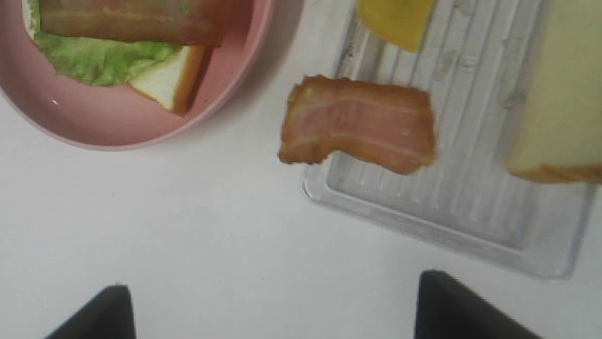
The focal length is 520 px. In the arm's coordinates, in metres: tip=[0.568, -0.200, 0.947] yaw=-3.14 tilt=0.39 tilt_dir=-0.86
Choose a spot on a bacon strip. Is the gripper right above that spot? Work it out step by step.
Bacon strip: pixel (125, 5)
Spot straight below the gripper: (344, 209)
Gap right in the image: about -0.131 m
Gap up in the image: about 0.120 m
Image right, in the arm's axes = (cos(yaw), sin(yaw)) = (cos(-3.14), sin(-3.14)) = (-1.000, -0.002)
Image up, in the arm's axes = (-sin(yaw), cos(yaw)) = (0.002, -1.000)
Move = gap right * image right + gap up * image up = -0.131 * (-1.000, -0.002) + 0.120 * (0.002, -1.000) = (0.131, -0.120) m
Target = tip + move = (0.568, -0.200) + (0.131, -0.120) = (0.699, -0.320) m
Distance to move = sqrt(0.131^2 + (-0.120)^2) = 0.178 m
Lined up (within 0.02 m)? 0.178 >= 0.02, so no
